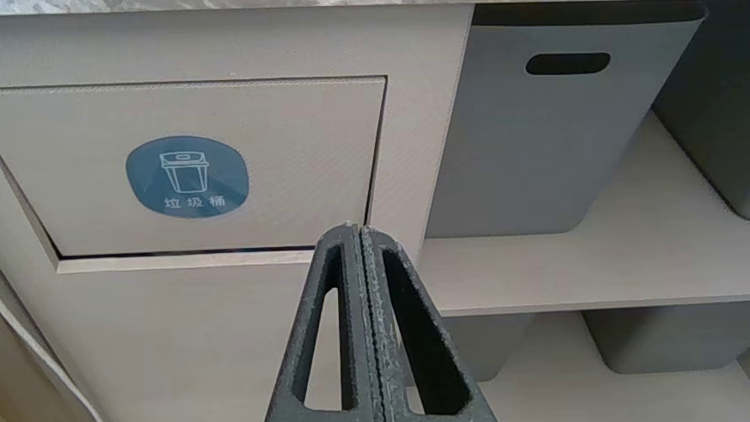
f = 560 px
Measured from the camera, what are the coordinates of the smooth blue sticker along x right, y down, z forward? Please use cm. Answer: (-10.1, -8.1, 46.4)
